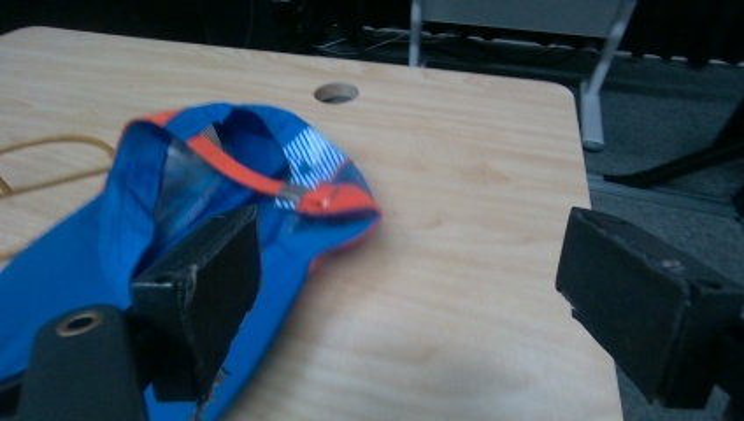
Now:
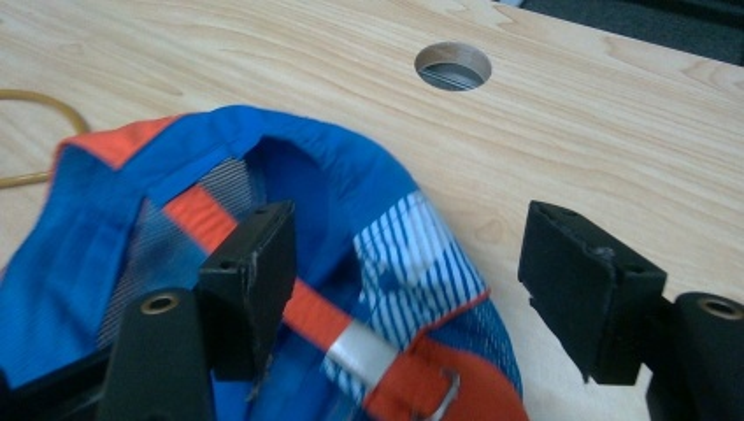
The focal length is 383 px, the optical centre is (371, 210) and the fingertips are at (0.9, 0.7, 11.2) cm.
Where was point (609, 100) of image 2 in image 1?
[426, 97]
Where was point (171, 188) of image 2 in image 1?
[191, 131]
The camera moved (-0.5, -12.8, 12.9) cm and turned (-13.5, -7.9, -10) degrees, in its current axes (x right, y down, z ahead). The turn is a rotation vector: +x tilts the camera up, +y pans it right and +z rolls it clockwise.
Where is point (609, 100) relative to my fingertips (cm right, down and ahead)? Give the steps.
In image 1: (426, 97)
Lens distortion: small
Without the rotation = (426, 97) rotated by (13.5, 7.9, 10) degrees = (521, 2)
Disparity in y = 2 - 100 = -98 px
Pixels from centre = 2 - 210 = -208 px
Depth = (focal length · move down - pixels from centre · move ahead) / disparity = (383 · (-12.8) - (-208) · 12.9) / (-98) = (-4902.4 - (-2683.2)) / (-98) = -2219.2 / (-98) = 22.6 cm
Right of the camera ≈ 14.2 cm
Down from the camera ≈ -6.6 cm
From the fingertips = (right, down, depth) - fingertips = (14.2, -6.6, 22.6) - (0.9, 0.7, 11.2) = (13.3, -7.3, 11.4) cm
Would the fingertips close on that exact spot? no
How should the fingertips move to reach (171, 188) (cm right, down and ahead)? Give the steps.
In image 1: (191, 131)
Lens distortion: small
Without the rotation = (191, 131) rotated by (13.5, 7.9, 10) degrees = (264, 10)
Disparity in y = 10 - 188 = -178 px
Pixels from centre = 10 - 210 = -200 px
Depth = (focal length · move down - pixels from centre · move ahead) / disparity = (383 · (-12.8) - (-200) · 12.9) / (-178) = (-4902.4 - (-2580)) / (-178) = -2322.4 / (-178) = 13.0 cm
Right of the camera = (x - centre x) · depth / focal length = (171 - 371) · 13.0 / 383 = -6.8 cm
Down from the camera = (y - centre y) · depth / focal length = (188 - 210) · 13.0 / 383 = -0.7 cm
From the fingertips = (right, down, depth) - fingertips = (-6.8, -0.7, 13.0) - (0.9, 0.7, 11.2) = (-7.7, -1.4, 1.8) cm
Would the fingertips close on that exact spot? no
